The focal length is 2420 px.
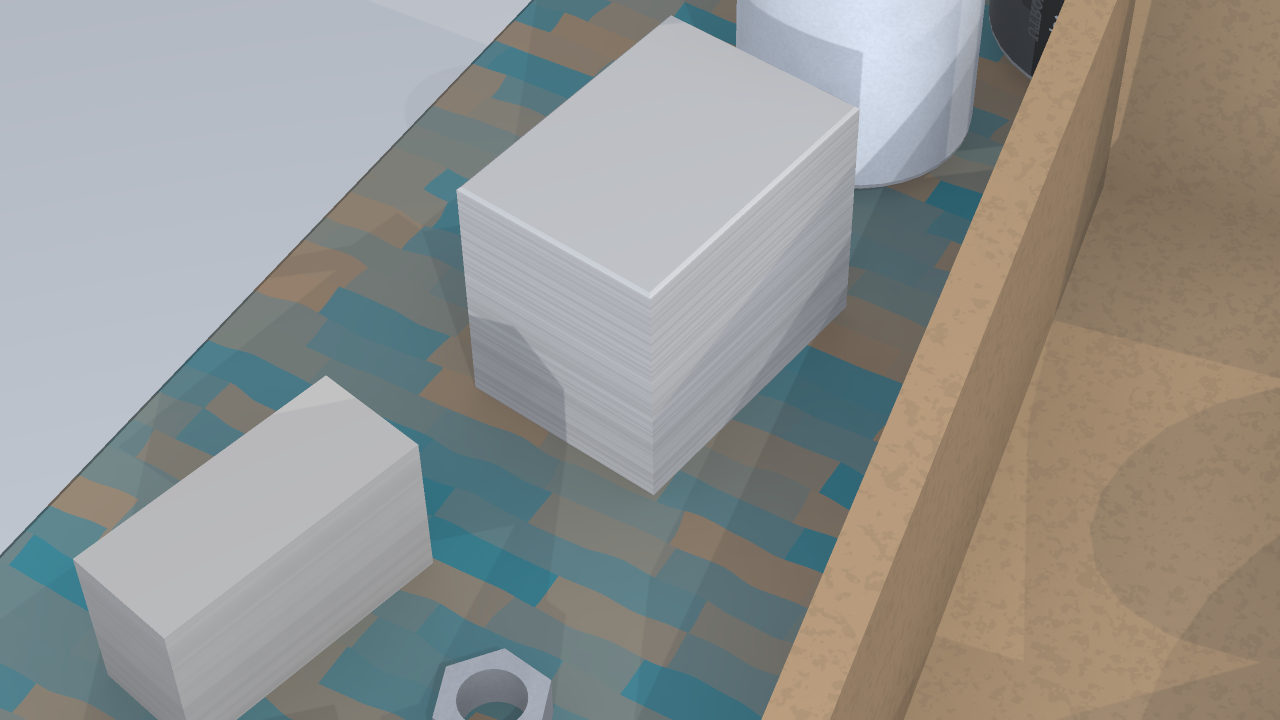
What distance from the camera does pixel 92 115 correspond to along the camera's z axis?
64.02 inches

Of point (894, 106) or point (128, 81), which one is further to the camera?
point (128, 81)

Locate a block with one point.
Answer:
(258, 558)

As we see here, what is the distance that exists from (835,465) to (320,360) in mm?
109

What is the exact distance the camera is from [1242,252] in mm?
512

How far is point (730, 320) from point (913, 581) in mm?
85

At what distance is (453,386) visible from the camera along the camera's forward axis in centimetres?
49.3

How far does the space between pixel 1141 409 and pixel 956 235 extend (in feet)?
0.204

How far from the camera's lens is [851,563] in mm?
366

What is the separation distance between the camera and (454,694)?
16.90 inches

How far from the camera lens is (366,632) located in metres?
0.451

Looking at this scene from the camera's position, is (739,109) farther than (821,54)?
No

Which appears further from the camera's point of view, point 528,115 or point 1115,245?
point 528,115

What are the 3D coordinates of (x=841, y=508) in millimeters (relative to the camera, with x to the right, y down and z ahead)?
(39, 29, 470)

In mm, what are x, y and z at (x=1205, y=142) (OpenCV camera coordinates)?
(119, -46, 507)

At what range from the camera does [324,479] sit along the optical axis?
0.432 metres

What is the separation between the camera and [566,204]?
44.8cm

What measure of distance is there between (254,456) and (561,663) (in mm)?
68
